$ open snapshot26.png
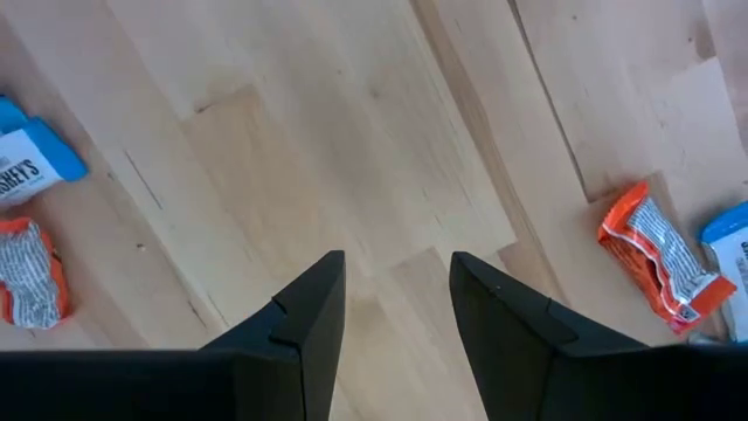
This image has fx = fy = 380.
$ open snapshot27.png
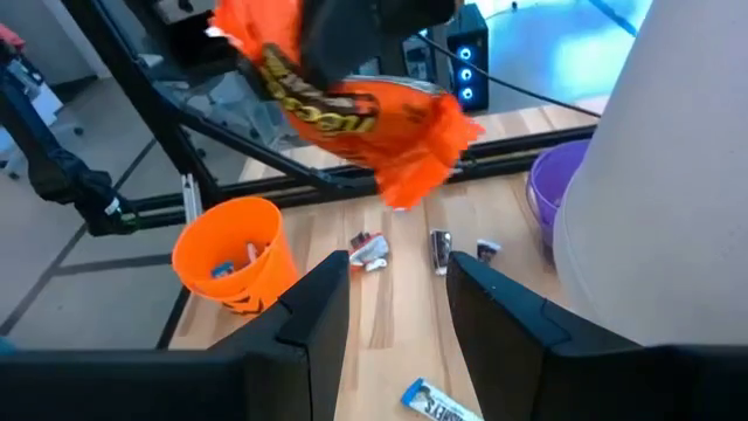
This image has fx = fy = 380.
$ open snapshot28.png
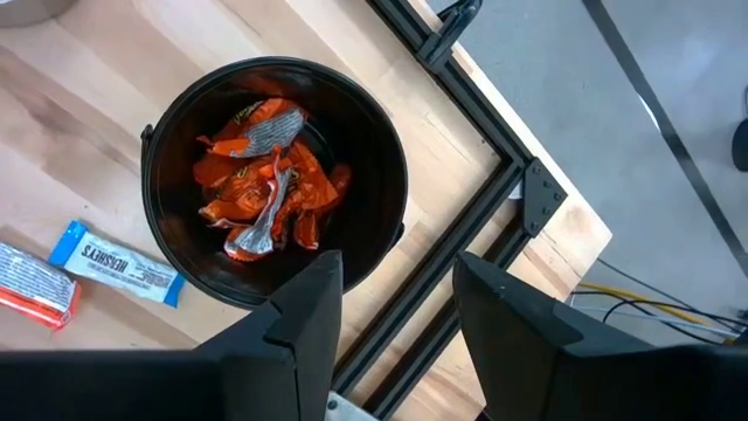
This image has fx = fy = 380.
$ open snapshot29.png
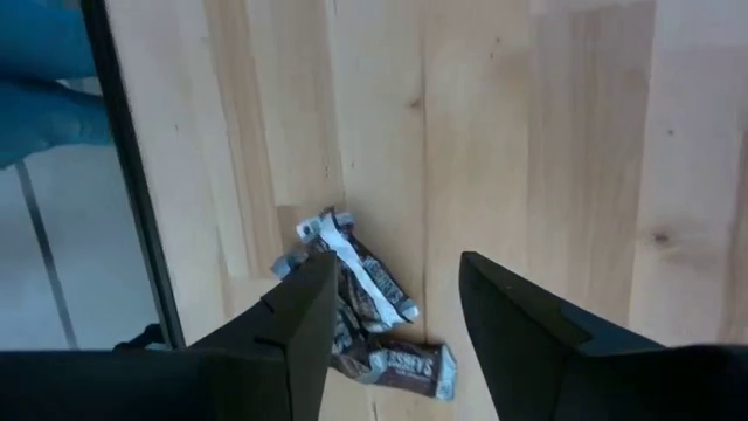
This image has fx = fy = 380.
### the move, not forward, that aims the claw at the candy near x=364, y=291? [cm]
left by 1.5 cm, down by 5.1 cm

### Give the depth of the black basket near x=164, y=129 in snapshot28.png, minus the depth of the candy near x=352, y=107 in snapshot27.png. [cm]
9.6 cm

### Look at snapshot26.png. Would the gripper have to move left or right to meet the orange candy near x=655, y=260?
right

